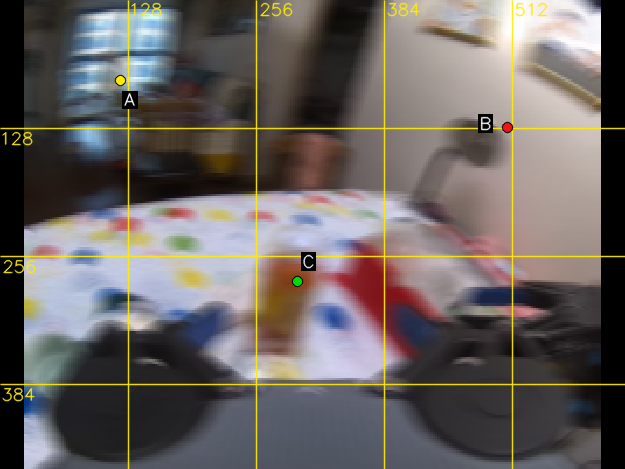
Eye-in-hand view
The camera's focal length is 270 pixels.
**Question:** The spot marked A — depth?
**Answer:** 290.8 cm

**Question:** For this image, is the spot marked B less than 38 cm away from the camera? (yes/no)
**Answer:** No

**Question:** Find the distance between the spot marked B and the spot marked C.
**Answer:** 85.6 cm

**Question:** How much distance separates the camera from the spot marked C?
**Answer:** 25.9 cm

